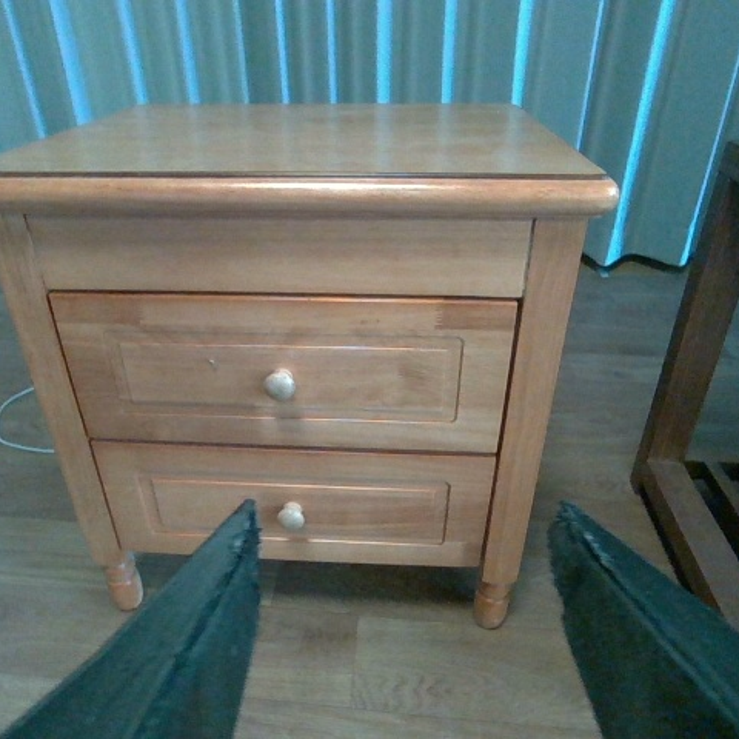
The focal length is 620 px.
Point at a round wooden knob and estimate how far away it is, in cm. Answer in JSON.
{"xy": [290, 516], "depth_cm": 57.0}
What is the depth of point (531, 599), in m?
0.703
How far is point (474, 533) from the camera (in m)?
0.588
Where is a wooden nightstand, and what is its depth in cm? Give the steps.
Pixel: (297, 308)
Edge pixels: (22, 342), (557, 369)
Span in pixels = √((557 - 22)² + (369 - 342)²) = 536 px
Physical span ≈ 43.6 cm
Distance = focal length · physical span / span in pixels = 620 · 43.6 / 536 = 50.4 cm
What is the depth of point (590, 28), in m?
1.340
